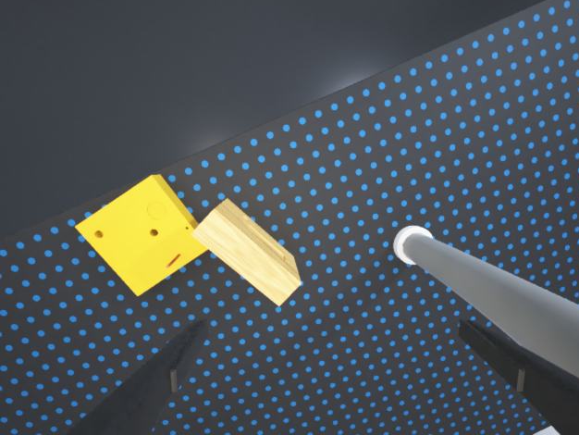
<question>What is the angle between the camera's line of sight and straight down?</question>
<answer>12°.</answer>
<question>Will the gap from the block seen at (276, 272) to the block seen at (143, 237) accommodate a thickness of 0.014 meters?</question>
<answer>Yes.</answer>
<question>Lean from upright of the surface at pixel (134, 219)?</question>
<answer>90°.</answer>
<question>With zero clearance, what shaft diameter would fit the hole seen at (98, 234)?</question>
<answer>0.016 meters.</answer>
